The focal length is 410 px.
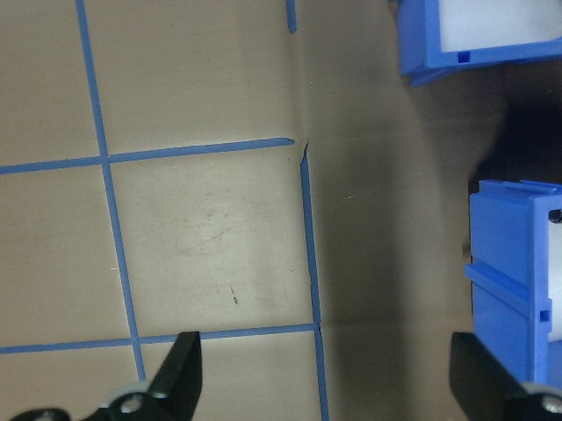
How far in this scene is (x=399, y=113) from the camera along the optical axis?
48.1 cm

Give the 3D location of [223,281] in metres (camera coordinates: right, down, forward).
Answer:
(-0.079, 0.091, 0.524)

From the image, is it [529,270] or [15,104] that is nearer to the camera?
[529,270]

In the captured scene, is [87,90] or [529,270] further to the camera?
[87,90]

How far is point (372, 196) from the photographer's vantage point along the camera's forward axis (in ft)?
1.637

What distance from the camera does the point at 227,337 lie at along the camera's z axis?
1.765ft

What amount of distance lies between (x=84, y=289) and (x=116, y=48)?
12.09 inches

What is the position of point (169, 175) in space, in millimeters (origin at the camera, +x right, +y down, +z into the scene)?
(-143, -43, 503)

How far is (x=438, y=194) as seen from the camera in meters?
0.496

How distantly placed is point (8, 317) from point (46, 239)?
0.416 feet

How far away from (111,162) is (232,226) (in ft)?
0.556

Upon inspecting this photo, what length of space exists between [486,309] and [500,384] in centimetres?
38.5

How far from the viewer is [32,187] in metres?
0.511

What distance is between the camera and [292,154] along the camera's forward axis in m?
0.493

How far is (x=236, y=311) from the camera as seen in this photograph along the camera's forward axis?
0.531 meters

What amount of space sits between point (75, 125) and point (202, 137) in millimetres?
156

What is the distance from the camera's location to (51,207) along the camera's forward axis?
515 millimetres

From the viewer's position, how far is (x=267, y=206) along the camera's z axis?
0.505 m

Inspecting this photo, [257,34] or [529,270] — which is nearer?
[529,270]

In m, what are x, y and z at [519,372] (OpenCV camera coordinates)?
(0.225, 0.155, 0.389)

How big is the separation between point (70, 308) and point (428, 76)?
0.524 meters
